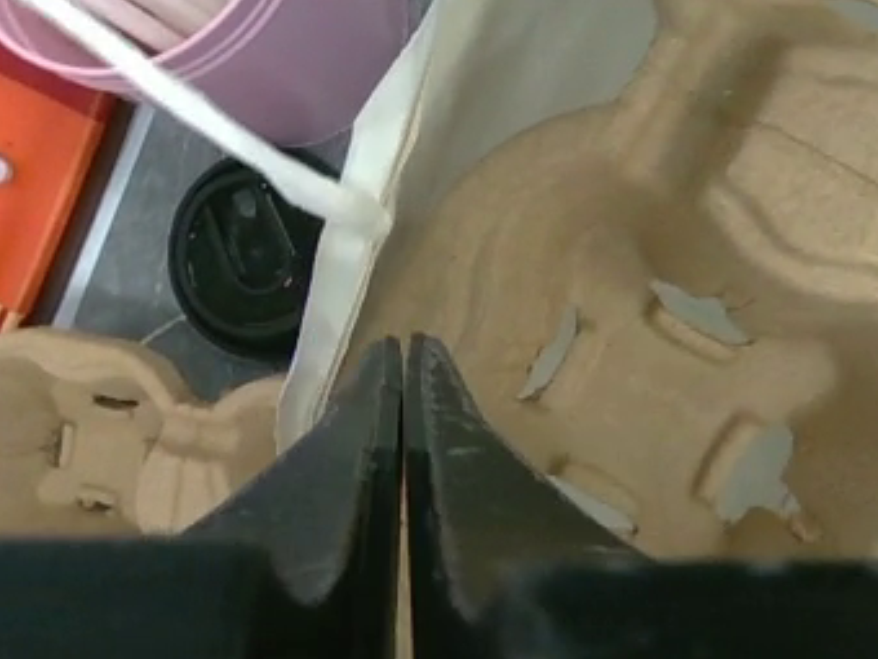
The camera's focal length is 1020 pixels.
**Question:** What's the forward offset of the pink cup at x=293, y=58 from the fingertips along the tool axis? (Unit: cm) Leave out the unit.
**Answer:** 17.3

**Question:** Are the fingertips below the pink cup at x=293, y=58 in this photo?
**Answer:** yes

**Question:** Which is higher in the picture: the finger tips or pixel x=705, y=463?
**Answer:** the finger tips

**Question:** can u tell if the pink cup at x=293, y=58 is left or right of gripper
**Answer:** left

